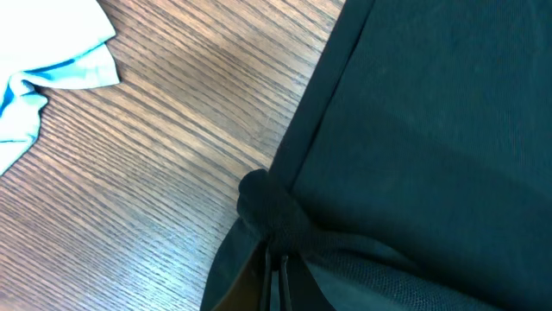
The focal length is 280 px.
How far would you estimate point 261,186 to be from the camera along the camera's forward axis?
0.170m

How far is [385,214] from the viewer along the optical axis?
6.75 inches

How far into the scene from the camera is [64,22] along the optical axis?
147 millimetres

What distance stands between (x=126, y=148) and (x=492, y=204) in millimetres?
227

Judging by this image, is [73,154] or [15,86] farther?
[73,154]

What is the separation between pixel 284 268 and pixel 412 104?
136mm

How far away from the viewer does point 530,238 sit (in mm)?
174

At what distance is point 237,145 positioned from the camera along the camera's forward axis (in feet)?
0.553

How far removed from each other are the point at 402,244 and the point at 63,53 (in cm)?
22.5

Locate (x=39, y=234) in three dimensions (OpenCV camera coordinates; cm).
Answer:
(-14.8, 4.9, 17.2)

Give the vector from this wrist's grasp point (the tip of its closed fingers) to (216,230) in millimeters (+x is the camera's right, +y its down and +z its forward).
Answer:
(-36, 12, 78)

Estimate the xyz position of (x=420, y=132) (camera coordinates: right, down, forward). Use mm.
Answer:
(86, -14, 168)

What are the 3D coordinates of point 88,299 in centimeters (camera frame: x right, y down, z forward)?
(-12.0, 9.1, 17.7)

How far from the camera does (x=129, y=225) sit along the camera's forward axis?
0.172m

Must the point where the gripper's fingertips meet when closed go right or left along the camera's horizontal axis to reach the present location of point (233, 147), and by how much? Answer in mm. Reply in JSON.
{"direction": "left", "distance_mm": 25}

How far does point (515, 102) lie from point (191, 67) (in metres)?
0.195

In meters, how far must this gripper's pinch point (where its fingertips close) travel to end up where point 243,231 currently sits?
0.081

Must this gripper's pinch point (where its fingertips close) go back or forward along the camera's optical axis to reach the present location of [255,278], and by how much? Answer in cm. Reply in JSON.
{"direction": "back", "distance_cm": 2.8}

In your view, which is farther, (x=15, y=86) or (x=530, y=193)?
(x=530, y=193)

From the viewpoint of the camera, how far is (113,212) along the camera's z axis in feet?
0.562

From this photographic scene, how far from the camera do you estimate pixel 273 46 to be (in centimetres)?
16.3

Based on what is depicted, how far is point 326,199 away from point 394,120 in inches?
2.45

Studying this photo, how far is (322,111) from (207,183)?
3.22 inches

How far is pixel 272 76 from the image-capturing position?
0.540 ft
